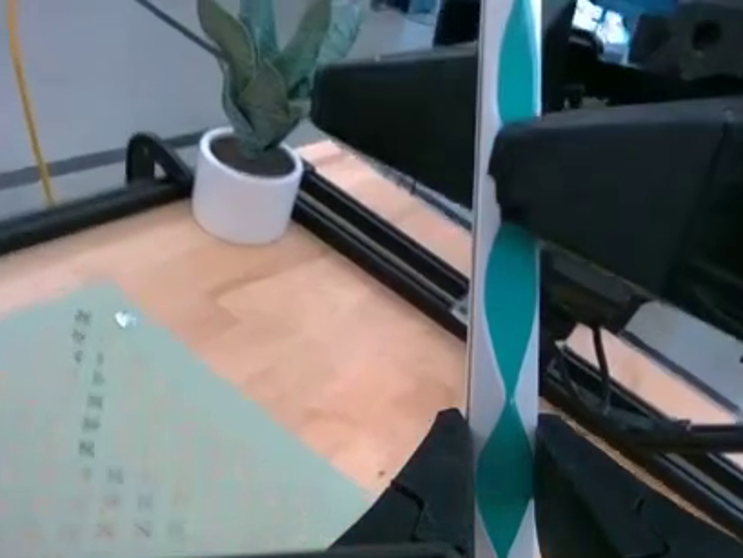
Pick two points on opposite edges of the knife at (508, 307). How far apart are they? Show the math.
Actual size ≈ 1.2 cm
Edges: (468, 307), (539, 308)
Size in pixels = √((539 − 468)² + (308 − 307)²) = 71 px
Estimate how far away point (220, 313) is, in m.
0.504
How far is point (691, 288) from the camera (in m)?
0.098
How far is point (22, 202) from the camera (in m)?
1.675
